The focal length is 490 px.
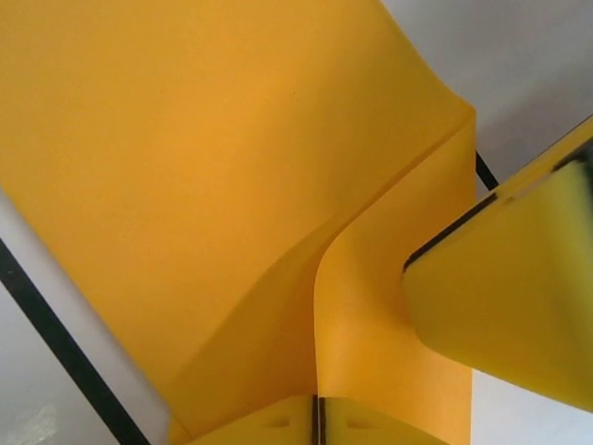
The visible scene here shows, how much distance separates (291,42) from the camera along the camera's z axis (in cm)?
11.3

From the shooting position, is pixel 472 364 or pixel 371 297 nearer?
pixel 472 364

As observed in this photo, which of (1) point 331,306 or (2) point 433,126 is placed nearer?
(1) point 331,306

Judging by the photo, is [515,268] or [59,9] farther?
[59,9]

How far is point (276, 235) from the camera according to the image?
0.333ft

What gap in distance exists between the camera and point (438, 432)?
9.9 centimetres

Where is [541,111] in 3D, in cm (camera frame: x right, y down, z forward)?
(6.8, -3.1, 13.3)

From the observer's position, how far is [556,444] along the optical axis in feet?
0.366

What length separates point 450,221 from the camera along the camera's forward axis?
0.113m

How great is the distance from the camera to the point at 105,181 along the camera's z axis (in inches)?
3.68

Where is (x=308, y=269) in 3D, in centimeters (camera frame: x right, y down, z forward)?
(0.3, 1.0, 10.2)

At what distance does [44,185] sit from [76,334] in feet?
0.092

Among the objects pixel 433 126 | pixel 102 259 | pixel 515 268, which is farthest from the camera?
pixel 433 126

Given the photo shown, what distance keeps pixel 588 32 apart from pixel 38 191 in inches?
6.18

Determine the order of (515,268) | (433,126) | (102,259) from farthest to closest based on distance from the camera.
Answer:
(433,126) → (102,259) → (515,268)

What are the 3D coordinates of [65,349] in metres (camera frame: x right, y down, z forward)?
(-0.041, 0.022, 0.085)

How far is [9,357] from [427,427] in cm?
8.1

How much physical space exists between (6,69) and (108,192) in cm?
2.9

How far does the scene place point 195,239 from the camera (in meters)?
0.096

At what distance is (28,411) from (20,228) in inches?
1.26

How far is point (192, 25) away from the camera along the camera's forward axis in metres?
0.106

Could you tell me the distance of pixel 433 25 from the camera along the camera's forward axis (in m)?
0.128

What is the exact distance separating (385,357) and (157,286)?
0.049 meters
